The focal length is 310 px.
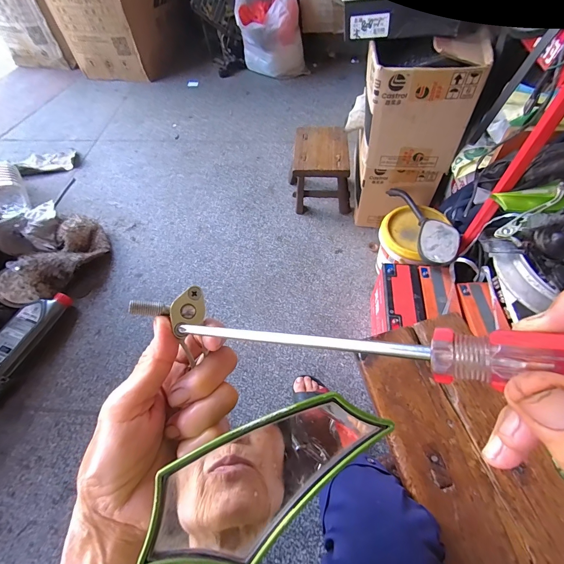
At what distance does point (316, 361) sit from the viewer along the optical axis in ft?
2.54

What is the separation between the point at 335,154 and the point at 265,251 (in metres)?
0.36

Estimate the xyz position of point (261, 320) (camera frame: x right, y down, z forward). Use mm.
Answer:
(-56, 105, 840)

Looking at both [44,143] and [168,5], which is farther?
[168,5]

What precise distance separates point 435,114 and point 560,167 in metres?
0.25

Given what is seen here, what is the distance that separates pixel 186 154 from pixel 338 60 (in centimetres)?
98.3

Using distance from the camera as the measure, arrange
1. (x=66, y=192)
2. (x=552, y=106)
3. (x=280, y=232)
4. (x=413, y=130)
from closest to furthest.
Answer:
(x=552, y=106) → (x=413, y=130) → (x=280, y=232) → (x=66, y=192)

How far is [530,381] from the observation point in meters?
0.09

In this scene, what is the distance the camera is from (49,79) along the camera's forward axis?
1.65 metres

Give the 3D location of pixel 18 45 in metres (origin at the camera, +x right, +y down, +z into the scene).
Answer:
(-1.401, -1.257, 1.632)

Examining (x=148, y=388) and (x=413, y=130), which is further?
(x=413, y=130)

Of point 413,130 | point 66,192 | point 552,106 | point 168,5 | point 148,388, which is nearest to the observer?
point 148,388

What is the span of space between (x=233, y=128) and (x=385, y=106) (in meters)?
0.85

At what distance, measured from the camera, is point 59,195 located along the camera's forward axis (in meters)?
1.14

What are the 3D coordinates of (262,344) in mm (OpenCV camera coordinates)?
(-51, 163, 802)

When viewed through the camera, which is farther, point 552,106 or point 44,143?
point 44,143

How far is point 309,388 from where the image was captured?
0.70 m

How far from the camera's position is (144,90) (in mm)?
1573

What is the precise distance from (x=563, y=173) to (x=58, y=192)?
1.48 m

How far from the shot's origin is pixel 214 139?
1.31 metres

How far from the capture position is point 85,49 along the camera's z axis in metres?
1.54

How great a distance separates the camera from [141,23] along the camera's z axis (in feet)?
4.74

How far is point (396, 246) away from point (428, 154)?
0.22m
